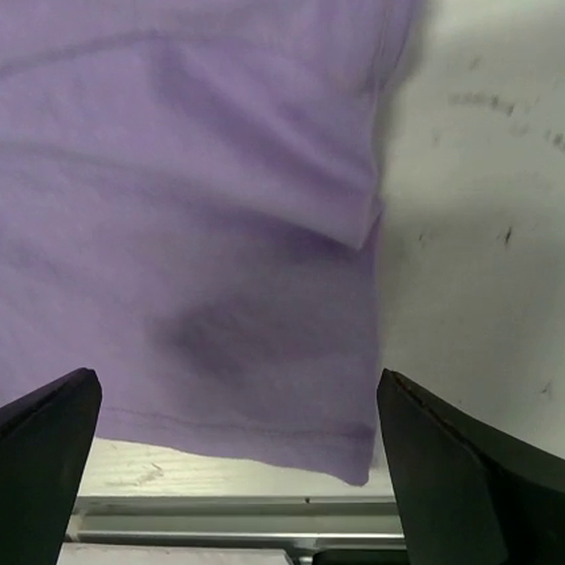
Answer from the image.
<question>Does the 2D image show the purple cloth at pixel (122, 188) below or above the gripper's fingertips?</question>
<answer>above</answer>
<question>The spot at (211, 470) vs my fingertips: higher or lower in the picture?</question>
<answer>lower</answer>
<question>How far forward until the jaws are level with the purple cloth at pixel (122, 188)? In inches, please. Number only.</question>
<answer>1.9</answer>
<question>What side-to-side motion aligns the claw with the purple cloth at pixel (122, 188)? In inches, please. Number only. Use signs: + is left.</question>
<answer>1.4</answer>
